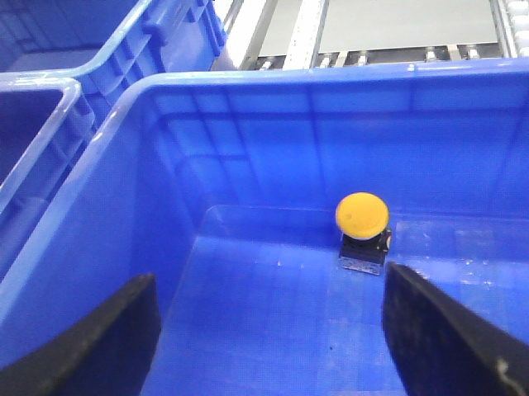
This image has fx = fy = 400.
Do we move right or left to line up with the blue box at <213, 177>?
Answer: The blue box at <213, 177> is positioned to the gripper's left.
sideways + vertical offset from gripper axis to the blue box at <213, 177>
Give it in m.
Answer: In the tool frame, pointing the fingers straight at the blue box at <213, 177> calls for a shift of 0.048 m to the left and 0.054 m down.
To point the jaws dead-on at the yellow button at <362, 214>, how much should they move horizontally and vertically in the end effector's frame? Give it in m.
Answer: In the end effector's frame, pointing the fingers straight at the yellow button at <362, 214> calls for a shift of 0.070 m to the right and 0.048 m down.
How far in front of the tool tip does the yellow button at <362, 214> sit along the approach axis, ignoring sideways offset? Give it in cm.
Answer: The fingertips would draw even with the yellow button at <362, 214> after a forward move of 16.7 cm.
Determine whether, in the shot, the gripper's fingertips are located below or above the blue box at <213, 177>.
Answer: In the shot, the gripper's fingertips are below the blue box at <213, 177>.
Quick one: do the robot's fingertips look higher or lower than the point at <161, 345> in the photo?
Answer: In the photo, the robot's fingertips appear higher than the point at <161, 345>.
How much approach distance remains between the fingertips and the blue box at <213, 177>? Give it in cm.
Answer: The axial distance from the jaws to the blue box at <213, 177> is 26.6 cm.
